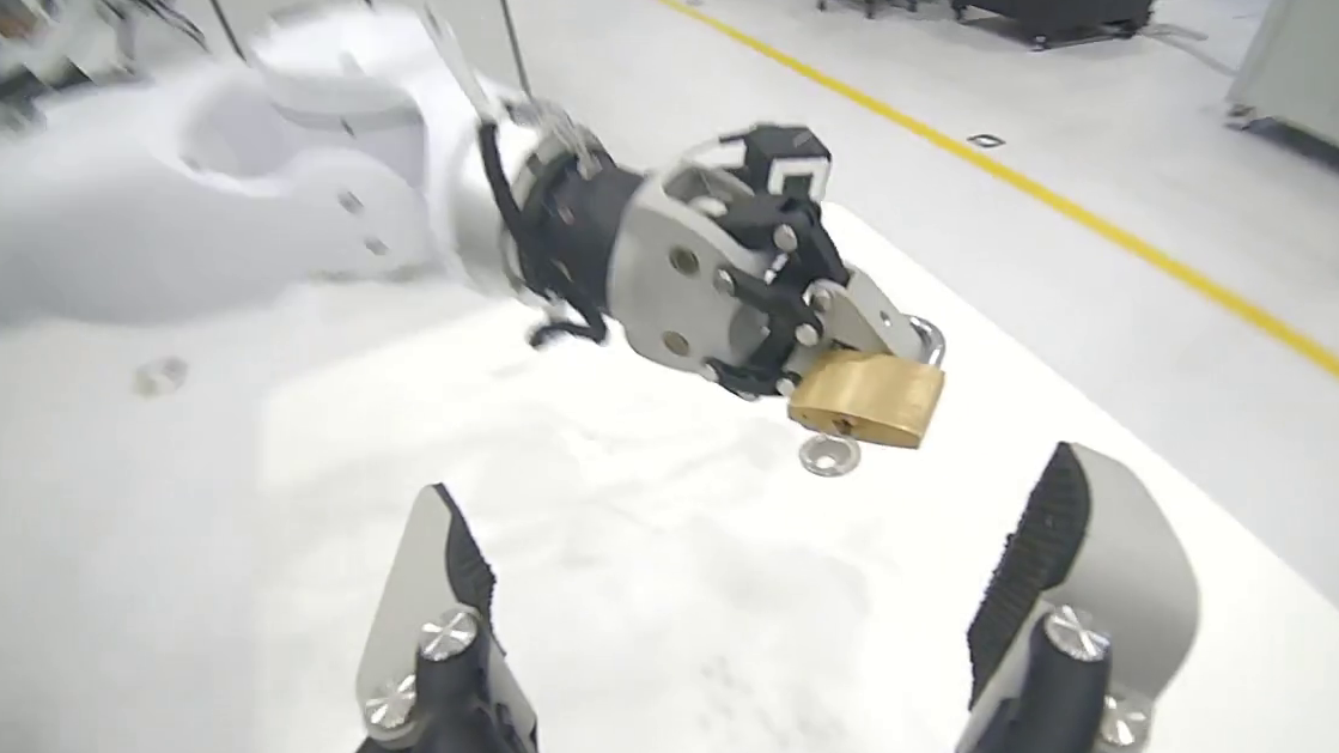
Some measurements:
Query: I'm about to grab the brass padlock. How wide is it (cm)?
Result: 3.0 centimeters
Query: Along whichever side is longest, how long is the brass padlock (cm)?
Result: 4.6 centimeters
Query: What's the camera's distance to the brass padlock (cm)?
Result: 18.5 centimeters
